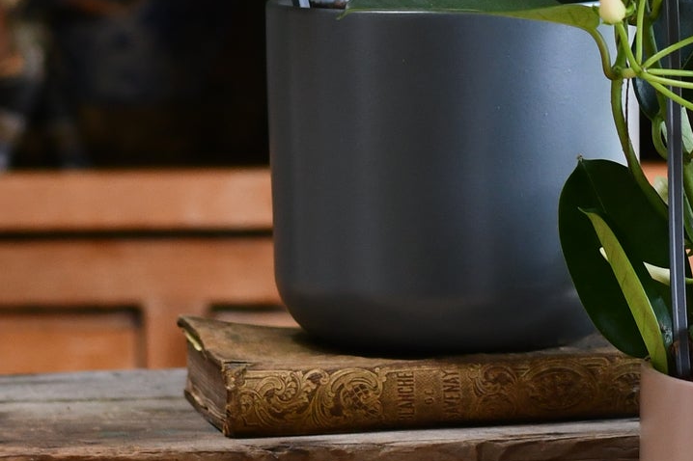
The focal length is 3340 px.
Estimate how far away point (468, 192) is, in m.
1.182
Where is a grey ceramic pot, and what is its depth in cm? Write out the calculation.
Pixel: (427, 176)
Endpoints: (404, 12), (451, 351)
Apparent size = √((451 - 404)² + (351 - 12)²) = 342 px
Actual size ≈ 12.1 cm
Distance from the camera = focal length × actual size / apparent size = 3340 × 12.1 / 342 = 118.2 cm
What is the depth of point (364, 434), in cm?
117.0
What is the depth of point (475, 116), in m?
1.181
